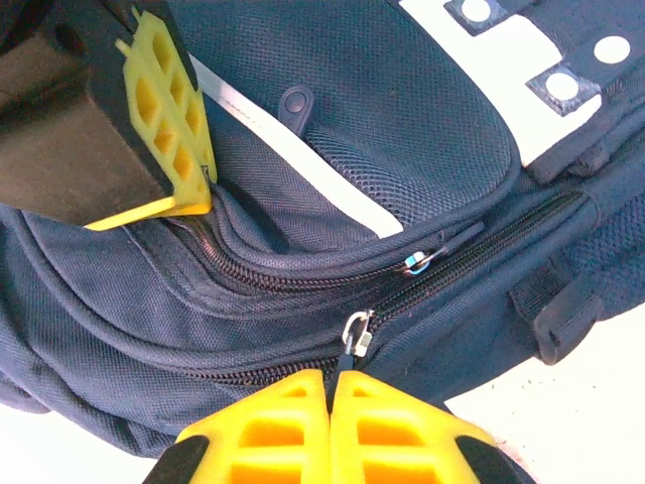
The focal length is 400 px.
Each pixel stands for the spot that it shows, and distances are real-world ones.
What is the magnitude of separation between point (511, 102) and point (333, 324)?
129 mm

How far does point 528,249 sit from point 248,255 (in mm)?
90

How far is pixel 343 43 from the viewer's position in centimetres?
16.0

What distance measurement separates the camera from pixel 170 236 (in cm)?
13.6

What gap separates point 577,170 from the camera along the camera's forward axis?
147 mm

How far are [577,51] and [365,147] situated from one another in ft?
0.433

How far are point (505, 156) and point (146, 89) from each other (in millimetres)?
114

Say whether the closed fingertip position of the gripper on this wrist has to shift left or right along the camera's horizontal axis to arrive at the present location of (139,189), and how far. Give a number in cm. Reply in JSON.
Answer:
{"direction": "left", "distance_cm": 5.0}

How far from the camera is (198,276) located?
0.424 feet

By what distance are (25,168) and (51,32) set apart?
1.45 inches

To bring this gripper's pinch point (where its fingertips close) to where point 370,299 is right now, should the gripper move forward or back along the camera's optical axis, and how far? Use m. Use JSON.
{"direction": "forward", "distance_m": 0.029}

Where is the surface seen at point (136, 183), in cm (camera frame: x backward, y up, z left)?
(-10.1, 1.6, 4.8)

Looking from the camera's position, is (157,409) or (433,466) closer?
(433,466)

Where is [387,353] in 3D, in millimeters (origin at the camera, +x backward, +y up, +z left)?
(-116, -32, -19)

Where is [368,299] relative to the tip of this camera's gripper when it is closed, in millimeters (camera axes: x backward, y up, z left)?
(-29, 18, -12)

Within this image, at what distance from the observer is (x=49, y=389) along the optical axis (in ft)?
0.468

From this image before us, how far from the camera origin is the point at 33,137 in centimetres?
8.5

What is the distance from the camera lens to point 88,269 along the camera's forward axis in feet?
0.467

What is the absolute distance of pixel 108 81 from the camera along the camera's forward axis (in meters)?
0.083

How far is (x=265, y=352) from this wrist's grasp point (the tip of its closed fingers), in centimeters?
3.3

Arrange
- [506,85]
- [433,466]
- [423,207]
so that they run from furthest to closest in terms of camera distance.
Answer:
[506,85]
[423,207]
[433,466]

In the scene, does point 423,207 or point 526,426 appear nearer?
point 423,207

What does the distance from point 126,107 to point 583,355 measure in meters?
0.286

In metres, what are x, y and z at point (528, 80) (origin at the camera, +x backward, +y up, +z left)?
(-0.182, 0.077, -0.095)

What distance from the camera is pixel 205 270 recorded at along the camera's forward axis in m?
0.128

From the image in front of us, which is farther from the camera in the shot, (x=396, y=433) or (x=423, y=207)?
(x=423, y=207)

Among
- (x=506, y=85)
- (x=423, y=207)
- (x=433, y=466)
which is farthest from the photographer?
(x=506, y=85)
